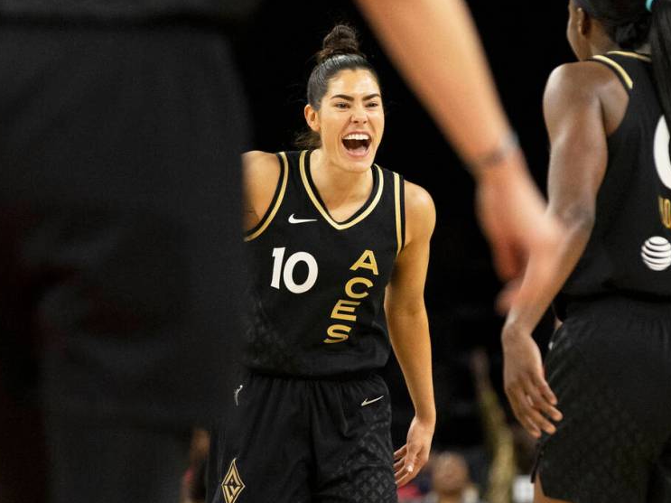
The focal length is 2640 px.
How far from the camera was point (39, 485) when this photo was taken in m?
3.06

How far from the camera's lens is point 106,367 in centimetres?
284

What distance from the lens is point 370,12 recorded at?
313 centimetres

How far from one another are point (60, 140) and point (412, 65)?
0.47 metres

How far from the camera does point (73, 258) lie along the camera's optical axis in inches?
111

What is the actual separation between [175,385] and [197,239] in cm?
16

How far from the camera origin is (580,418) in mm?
7008

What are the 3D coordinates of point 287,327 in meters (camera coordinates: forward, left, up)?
(8.38, 0.15, -0.24)

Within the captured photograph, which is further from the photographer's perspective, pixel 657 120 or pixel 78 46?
pixel 657 120

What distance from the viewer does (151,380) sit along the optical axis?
2.87m

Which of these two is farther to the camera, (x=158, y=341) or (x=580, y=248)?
(x=580, y=248)

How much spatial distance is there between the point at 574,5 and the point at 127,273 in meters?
5.01

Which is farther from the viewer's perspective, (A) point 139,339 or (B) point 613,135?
(B) point 613,135

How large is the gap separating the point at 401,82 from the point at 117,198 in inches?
956

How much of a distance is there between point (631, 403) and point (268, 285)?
1843mm

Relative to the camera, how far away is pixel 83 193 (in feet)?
9.30

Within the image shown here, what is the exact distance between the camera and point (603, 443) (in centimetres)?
693

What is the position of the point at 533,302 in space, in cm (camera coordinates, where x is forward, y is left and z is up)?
(636, -48, -12)

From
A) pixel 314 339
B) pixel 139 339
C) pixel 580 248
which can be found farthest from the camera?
pixel 314 339

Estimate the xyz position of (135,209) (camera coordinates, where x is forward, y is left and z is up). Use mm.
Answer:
(2849, 216, 46)

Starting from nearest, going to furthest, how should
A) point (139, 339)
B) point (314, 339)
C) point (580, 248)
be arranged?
1. point (139, 339)
2. point (580, 248)
3. point (314, 339)

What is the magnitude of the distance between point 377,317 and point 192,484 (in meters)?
11.1

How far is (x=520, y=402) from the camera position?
21.5ft
